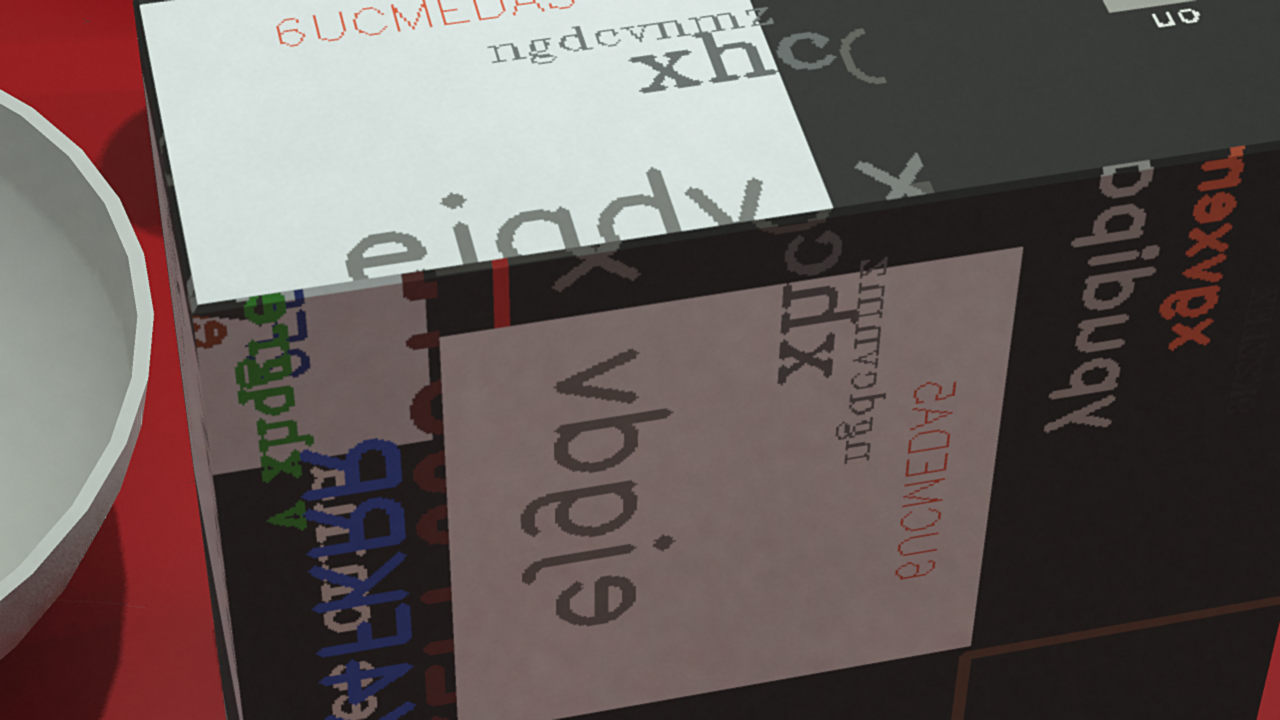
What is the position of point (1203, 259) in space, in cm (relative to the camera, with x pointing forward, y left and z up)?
(41.8, -7.3, 1.3)

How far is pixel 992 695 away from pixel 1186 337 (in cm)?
7.3

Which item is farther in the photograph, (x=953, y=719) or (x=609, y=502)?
(x=953, y=719)

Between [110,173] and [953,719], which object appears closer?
[953,719]

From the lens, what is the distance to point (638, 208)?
397 mm

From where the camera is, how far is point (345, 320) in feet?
1.282

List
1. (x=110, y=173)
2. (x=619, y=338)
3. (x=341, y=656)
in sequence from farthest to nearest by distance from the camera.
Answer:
(x=110, y=173) → (x=341, y=656) → (x=619, y=338)

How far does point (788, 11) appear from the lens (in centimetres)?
42.4

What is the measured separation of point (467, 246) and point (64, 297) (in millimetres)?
260

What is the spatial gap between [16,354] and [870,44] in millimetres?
274

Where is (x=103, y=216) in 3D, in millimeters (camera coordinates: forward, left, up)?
(618, 103, 28)

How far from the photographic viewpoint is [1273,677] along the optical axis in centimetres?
61.6

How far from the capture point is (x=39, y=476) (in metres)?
0.624

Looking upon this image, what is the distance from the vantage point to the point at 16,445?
0.634 meters

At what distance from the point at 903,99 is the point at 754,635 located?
3.33 inches

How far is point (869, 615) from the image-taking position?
455mm

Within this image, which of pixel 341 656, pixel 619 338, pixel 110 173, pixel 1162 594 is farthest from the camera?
pixel 110 173

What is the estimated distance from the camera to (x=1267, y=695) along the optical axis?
2.010ft

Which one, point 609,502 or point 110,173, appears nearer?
point 609,502

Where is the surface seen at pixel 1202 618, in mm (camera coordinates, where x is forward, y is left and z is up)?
(474, -83, -38)

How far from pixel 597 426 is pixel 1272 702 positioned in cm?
24.1

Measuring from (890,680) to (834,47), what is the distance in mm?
100

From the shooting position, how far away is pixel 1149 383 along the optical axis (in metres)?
0.434
